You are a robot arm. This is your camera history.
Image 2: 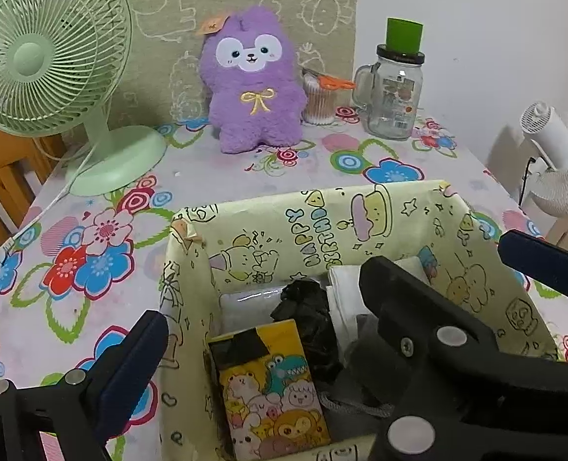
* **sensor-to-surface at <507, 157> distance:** 27.0 inches
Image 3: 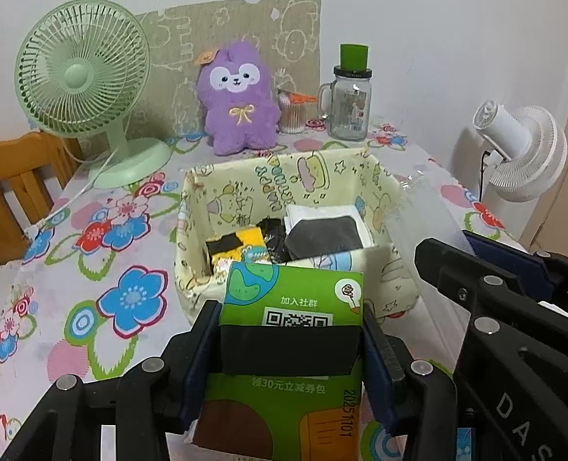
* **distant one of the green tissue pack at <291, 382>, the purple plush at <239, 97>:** The purple plush
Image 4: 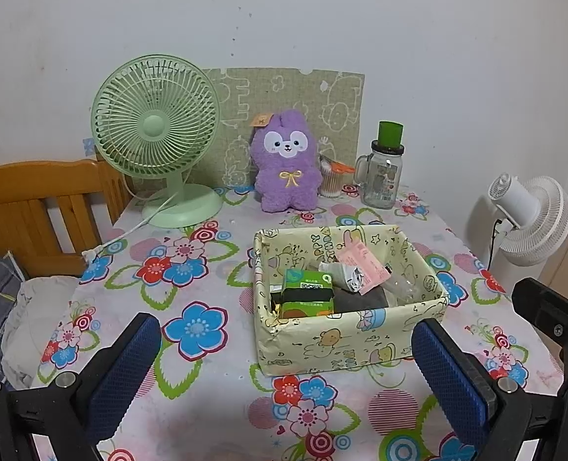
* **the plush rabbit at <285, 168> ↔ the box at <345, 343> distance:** 15.9 inches
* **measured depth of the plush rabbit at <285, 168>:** 23.6 inches
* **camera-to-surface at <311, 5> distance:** 20.8 inches
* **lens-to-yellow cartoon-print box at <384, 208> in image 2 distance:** 8.0 inches
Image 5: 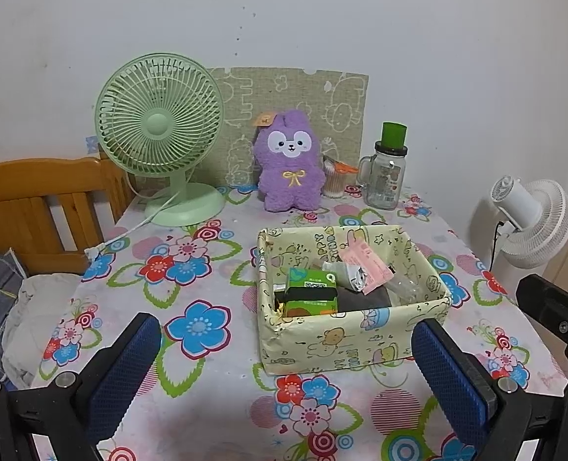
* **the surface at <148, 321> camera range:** 3.7 inches
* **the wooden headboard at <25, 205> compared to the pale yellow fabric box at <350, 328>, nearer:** The pale yellow fabric box
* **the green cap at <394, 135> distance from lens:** 22.6 inches
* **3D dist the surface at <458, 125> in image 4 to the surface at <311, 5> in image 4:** 19.9 inches
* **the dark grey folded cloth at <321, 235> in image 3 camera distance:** 9.6 inches
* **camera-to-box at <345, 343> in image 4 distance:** 10.7 inches
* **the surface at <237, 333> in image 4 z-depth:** 14.1 inches
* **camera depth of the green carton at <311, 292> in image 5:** 12.2 inches
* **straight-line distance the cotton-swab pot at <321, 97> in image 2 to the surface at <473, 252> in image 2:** 13.8 inches
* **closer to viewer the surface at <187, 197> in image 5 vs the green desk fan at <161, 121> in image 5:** The green desk fan at <161, 121> in image 5
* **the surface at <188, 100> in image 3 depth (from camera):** 22.7 inches
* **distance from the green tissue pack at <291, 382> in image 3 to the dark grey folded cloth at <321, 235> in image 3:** 6.6 inches
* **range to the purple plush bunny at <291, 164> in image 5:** 23.6 inches
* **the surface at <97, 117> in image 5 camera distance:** 15.7 inches
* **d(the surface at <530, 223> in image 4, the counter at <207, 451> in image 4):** 36.0 inches
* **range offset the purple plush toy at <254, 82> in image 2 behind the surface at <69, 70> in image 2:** 5.9 inches
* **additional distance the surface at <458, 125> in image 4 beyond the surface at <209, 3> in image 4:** 8.1 inches
